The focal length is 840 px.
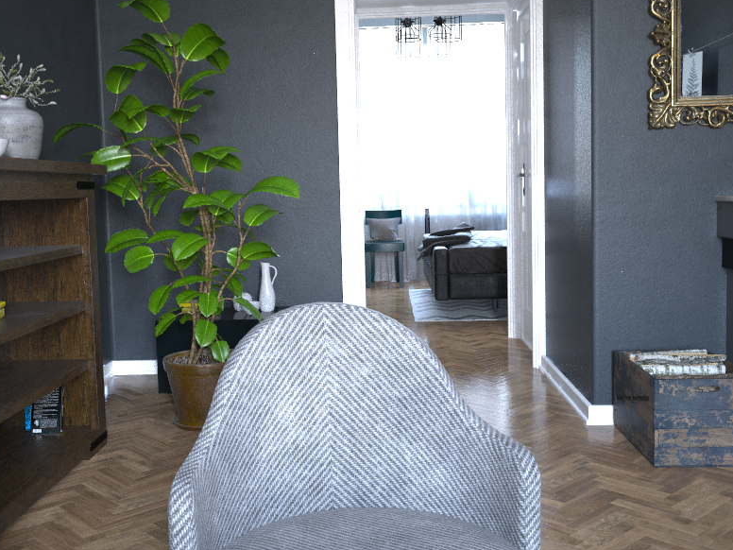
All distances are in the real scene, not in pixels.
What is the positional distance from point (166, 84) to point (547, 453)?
2.92 meters

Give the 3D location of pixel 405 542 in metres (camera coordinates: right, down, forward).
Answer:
(0.07, 0.47, 1.50)

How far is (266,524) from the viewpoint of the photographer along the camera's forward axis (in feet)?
5.31

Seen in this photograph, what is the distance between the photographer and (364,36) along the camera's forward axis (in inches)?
358

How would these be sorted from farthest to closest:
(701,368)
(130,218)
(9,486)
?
(130,218), (701,368), (9,486)

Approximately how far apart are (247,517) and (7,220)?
2.30m

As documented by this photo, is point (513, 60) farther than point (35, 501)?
Yes

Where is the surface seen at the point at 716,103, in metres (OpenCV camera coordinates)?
(1.45, -0.71, 3.50)

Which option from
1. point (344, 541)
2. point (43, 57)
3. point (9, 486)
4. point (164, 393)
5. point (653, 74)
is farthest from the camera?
point (164, 393)

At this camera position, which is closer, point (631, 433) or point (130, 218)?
point (631, 433)

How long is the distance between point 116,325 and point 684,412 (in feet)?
10.4

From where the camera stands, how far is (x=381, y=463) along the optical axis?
170cm

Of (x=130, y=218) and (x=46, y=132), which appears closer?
(x=46, y=132)

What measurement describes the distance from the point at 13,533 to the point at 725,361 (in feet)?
8.74

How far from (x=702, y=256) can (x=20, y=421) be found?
296 cm

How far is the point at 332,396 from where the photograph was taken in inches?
66.5

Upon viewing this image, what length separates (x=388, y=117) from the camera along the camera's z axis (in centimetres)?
919

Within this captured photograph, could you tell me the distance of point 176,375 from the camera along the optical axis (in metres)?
3.65

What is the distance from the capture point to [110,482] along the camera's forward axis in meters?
3.04

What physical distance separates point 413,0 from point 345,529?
4387 millimetres

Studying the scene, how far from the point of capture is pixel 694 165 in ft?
11.7

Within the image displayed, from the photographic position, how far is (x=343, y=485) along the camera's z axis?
66.8 inches

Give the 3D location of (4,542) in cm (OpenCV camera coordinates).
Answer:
(-110, 81, 253)
